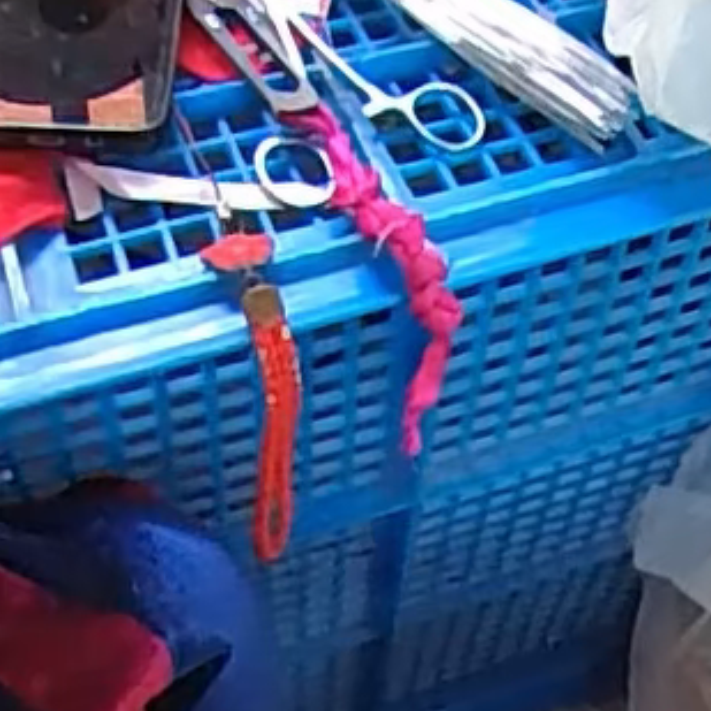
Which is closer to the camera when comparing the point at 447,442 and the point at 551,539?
the point at 447,442

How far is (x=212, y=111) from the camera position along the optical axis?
18.30 inches

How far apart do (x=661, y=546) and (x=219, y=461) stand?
19.7cm

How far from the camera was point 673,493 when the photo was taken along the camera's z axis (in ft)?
1.826

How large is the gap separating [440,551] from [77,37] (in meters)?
0.327

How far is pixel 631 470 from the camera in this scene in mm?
623

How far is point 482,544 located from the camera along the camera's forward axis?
62.8 cm

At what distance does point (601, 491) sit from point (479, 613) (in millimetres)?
105

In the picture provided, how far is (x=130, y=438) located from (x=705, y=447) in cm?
26.6

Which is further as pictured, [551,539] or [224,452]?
[551,539]

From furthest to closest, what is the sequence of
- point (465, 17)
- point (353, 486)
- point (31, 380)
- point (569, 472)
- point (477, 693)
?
point (477, 693)
point (569, 472)
point (353, 486)
point (465, 17)
point (31, 380)

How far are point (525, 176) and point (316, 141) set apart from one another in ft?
0.244

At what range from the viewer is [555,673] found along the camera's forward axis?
80.5 centimetres

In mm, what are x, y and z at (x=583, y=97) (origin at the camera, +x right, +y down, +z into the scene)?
(79, -90, 439)

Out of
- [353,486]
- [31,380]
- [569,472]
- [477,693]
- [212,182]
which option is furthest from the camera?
[477,693]

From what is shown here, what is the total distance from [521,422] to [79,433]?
19.3 centimetres

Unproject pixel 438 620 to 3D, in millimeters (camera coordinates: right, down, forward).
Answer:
(43, 137, 678)

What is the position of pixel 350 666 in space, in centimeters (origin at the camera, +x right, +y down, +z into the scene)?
(-0.2, 16.2, 68.8)

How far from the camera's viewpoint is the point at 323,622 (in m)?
0.630

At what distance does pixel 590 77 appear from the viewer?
0.440 meters

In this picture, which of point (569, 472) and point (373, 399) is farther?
point (569, 472)

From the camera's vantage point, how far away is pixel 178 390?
440mm

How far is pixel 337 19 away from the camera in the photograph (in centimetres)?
50.1
